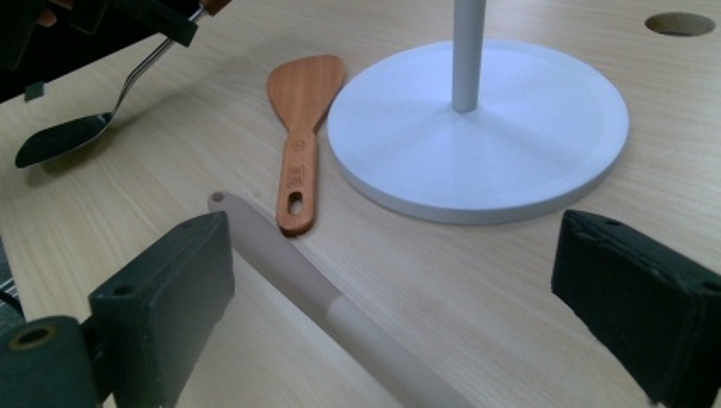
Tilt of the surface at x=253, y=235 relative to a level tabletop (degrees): 8°
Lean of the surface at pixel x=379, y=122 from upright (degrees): 89°
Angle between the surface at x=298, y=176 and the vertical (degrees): 89°
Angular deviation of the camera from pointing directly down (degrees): 43°
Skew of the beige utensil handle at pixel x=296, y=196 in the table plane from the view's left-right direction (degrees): 88°
